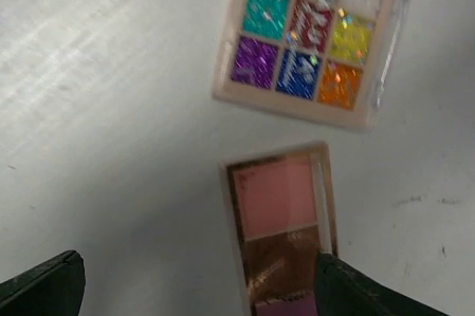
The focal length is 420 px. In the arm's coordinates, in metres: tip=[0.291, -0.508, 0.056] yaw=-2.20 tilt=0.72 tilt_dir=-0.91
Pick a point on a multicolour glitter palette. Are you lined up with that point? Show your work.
Multicolour glitter palette: pixel (315, 37)
Going straight down, the gripper lands at: (181, 238)
Gap right in the image ≈ 0.055 m
Gap up in the image ≈ 0.084 m
Image right, in the arm's axes = (cos(yaw), sin(yaw)) = (cos(-2.20), sin(-2.20)) = (-0.589, -0.808)
Image up, in the arm's axes = (-sin(yaw), cos(yaw)) = (0.808, -0.589)
Move = gap right × image right + gap up × image up = 0.055 × (-0.589, -0.808) + 0.084 × (0.808, -0.589) = (0.035, -0.094) m
Goal = tip + move = (0.291, -0.508) + (0.035, -0.094) = (0.326, -0.602) m
Length of the move = √(0.035² + (-0.094)²) = 0.100 m
Lined up (within 0.02 m)? 0.100 ≥ 0.02, so no
